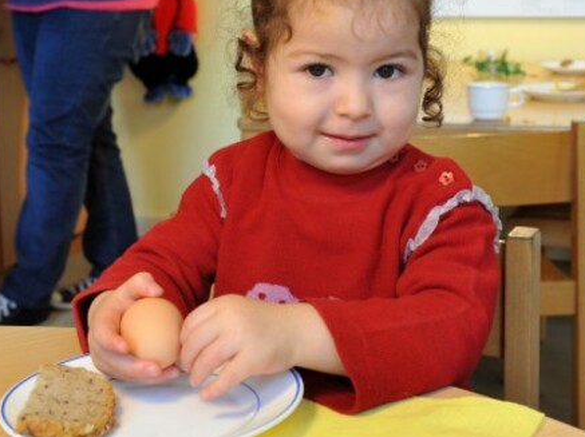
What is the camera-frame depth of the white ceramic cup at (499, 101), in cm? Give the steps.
Opposite edges: (467, 101), (524, 101)
True span across the view ~ 10.6 cm
Span in the image = 524 - 467 = 57 px
Focal length ~ 1070 px
Distance = focal length * true span / span in the image = 1070 * 10.6 / 57 = 199.0 cm
